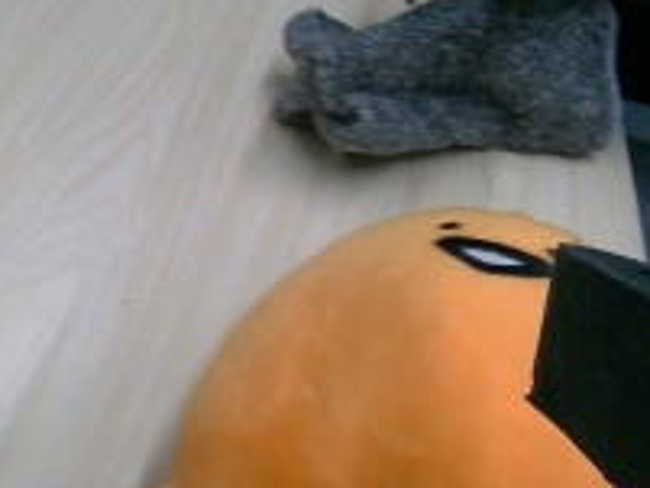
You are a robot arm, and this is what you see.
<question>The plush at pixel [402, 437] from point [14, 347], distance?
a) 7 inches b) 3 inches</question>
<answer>a</answer>
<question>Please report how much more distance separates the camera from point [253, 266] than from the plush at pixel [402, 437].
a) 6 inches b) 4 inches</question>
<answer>a</answer>
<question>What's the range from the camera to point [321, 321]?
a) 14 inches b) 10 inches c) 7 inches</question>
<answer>c</answer>
